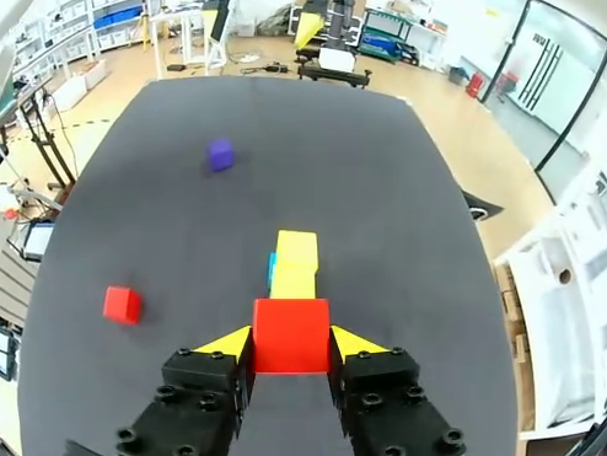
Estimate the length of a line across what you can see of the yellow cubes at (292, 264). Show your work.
Real size ≈ 3.2 cm
Endpoints: (274, 263), (317, 266)
Size in the image = √((317 - 274)² + (266 - 263)²) = 43 px
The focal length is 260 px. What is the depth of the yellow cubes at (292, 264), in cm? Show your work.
Depth = focal length · real size / size in the image = 260 · 3.2 / 43 = 19.3 cm
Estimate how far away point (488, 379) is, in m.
0.24
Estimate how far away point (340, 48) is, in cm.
200.1
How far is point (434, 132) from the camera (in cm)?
204.4
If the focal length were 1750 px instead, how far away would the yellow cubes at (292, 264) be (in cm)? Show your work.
Depth = focal length · real size / size in the image = 1750 · 3.2 / 43 = 130.2 cm
